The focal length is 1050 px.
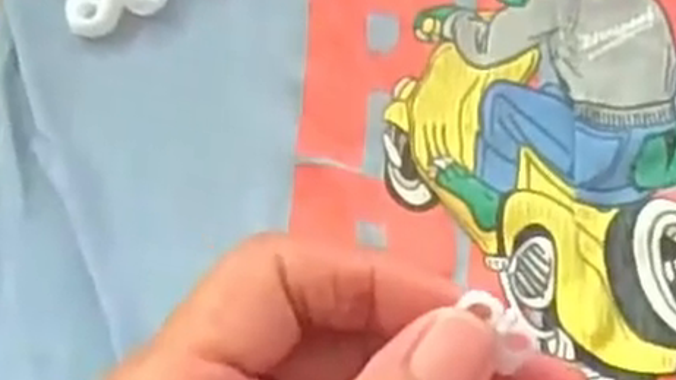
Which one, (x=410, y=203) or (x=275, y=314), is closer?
(x=275, y=314)

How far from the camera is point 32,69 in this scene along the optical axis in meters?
0.303

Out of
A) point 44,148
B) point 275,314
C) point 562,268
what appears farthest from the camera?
point 44,148

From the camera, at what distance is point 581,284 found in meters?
0.263

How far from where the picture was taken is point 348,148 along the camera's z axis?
28.5cm

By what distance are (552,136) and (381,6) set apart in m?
0.062

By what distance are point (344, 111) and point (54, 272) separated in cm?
8.6

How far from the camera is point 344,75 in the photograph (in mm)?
292

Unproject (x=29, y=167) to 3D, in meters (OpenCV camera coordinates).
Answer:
(-0.081, -0.006, 0.291)

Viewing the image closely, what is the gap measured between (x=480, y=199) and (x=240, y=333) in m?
0.095

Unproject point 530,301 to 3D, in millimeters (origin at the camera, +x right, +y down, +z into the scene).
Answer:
(49, 28, 264)

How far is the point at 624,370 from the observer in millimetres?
252

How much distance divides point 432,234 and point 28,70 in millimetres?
122

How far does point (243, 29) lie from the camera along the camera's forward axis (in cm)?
30.3

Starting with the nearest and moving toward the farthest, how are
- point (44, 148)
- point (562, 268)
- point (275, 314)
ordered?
point (275, 314), point (562, 268), point (44, 148)

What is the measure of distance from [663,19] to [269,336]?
0.152 m

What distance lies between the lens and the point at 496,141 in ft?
0.921

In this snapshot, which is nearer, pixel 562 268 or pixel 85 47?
pixel 562 268

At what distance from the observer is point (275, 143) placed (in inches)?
11.33

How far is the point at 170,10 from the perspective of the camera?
0.308 metres

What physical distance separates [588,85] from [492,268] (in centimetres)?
5.8

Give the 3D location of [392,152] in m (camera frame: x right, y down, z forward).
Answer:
(0.015, -0.010, 0.284)

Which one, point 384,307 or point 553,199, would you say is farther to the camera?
point 553,199
